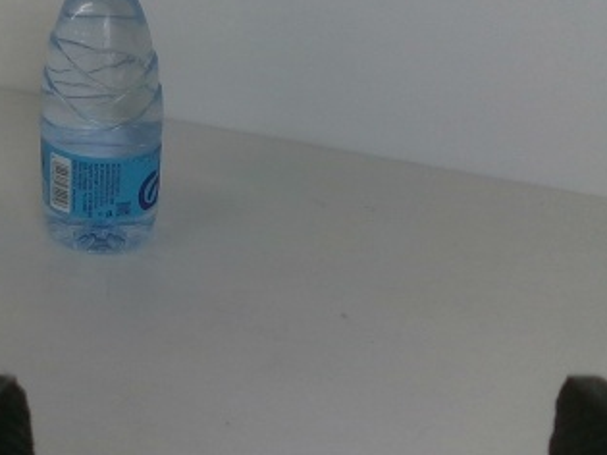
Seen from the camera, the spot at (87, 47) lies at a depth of 16.7 in.
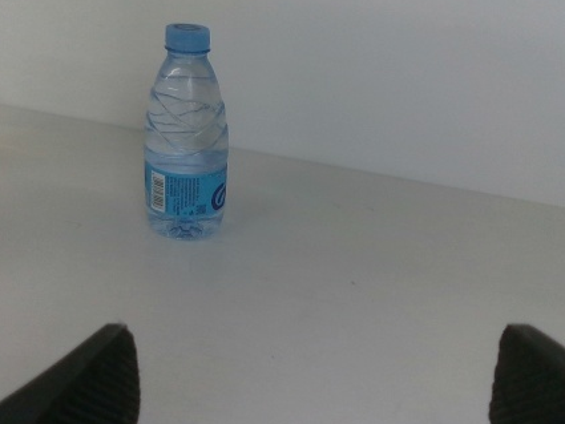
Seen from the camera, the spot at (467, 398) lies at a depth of 14.3 in.
